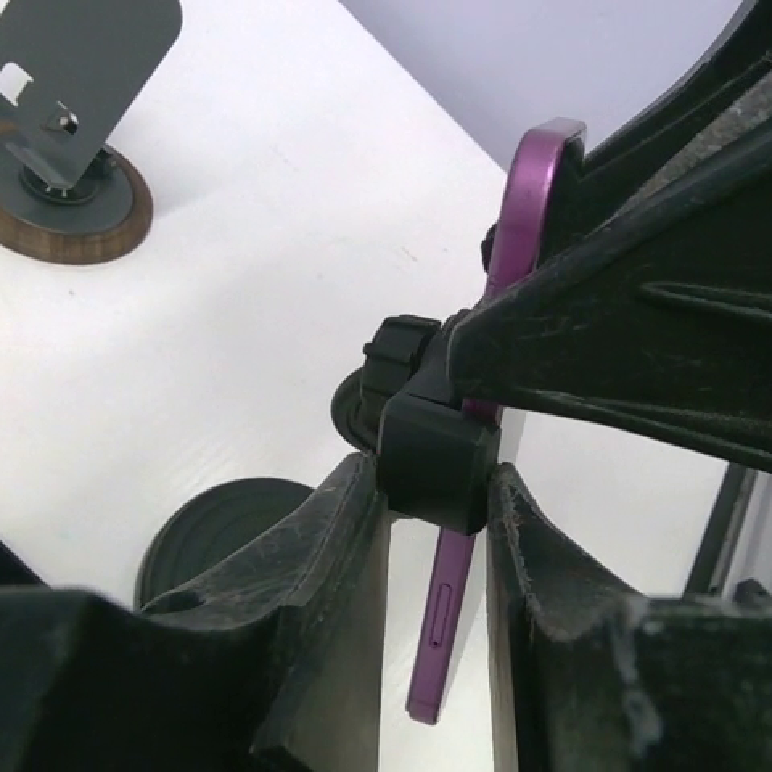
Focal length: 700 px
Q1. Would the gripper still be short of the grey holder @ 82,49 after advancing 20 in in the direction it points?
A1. No

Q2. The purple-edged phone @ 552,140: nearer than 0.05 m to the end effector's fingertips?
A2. No

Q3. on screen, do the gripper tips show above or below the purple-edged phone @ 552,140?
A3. Below

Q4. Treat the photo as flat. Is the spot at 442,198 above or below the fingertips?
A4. Above

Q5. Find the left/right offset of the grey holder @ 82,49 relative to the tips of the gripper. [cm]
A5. Left: 16.1 cm

